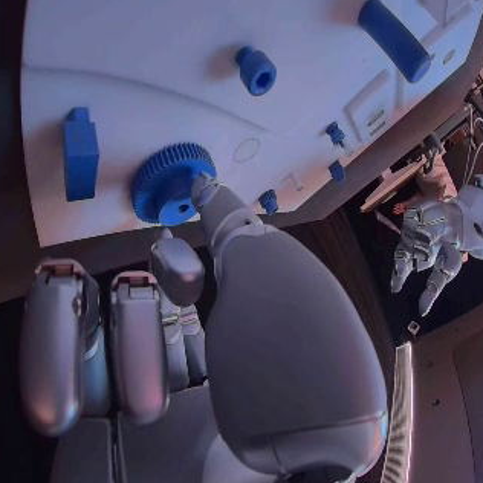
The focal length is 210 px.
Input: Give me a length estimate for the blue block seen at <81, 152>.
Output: Around 3.2 centimetres
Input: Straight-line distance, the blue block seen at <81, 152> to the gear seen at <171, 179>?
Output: Around 6.6 centimetres
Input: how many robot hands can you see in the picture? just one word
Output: two
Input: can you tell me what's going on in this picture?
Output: a grey robot hand is reaching toward a large blue gear on a white board with other blue parts on it, and another robot hand is visible off to the right.
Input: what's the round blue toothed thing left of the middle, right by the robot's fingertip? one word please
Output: gear
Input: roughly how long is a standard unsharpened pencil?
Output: a standard unsharpened pencil is about 19 centimeters long, or roughly 7.5 inches.
